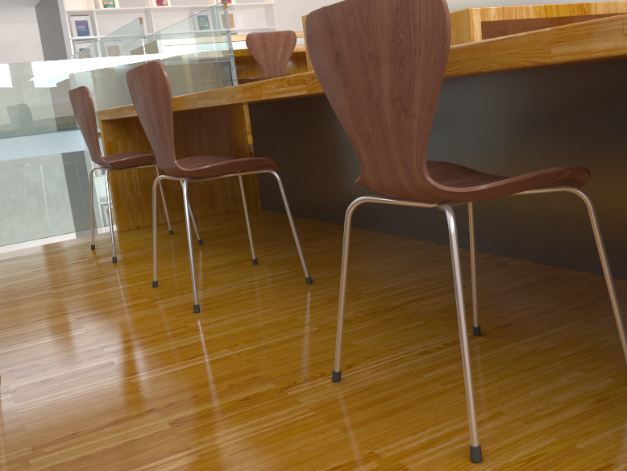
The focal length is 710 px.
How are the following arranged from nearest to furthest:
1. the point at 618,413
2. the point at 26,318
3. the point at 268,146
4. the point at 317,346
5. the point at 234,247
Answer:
the point at 618,413, the point at 317,346, the point at 26,318, the point at 234,247, the point at 268,146

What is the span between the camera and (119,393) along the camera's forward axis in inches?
58.1

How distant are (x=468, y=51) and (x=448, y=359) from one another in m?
0.63

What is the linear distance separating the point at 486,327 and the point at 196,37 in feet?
10.6

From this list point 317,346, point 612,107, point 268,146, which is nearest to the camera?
point 317,346

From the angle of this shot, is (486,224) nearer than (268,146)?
Yes

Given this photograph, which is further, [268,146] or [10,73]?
[10,73]

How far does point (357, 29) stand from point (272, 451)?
68 centimetres

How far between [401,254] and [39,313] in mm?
1167

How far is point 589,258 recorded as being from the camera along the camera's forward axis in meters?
1.92

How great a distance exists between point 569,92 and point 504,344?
0.77 metres

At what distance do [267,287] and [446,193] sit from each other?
118cm

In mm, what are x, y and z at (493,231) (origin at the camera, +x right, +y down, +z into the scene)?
(569, -11, 2241)

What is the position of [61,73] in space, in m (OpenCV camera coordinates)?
(-1.20, -0.77, 3.45)

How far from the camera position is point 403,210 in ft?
8.72

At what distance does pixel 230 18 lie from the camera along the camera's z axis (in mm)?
9914

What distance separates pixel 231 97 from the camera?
2.02 meters

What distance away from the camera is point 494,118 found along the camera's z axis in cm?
214

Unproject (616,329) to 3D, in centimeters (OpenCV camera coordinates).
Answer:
(64, 20, 150)

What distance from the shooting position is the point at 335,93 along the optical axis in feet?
4.03

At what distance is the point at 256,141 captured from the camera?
3.71 meters

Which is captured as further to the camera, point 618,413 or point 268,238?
point 268,238

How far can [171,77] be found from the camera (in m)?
3.75
